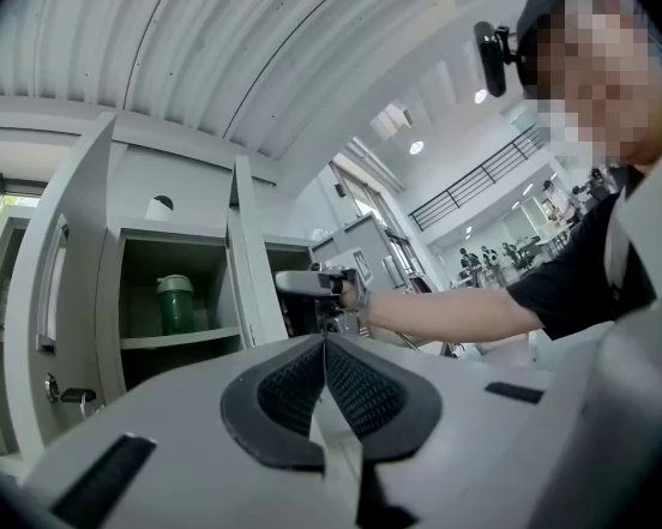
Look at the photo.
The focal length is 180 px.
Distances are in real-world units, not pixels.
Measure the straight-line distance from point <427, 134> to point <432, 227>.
~2861 millimetres

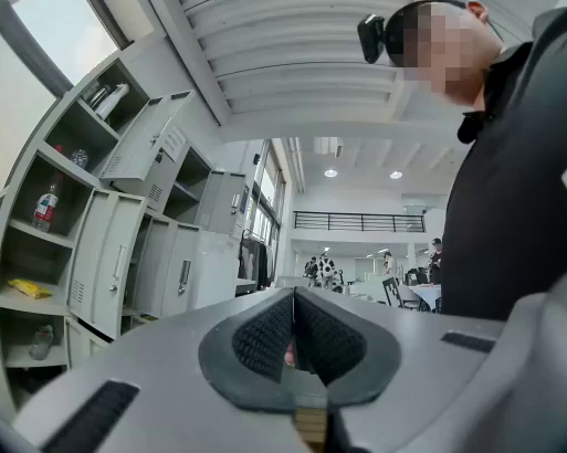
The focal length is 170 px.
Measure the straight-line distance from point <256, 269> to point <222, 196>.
~1886 millimetres

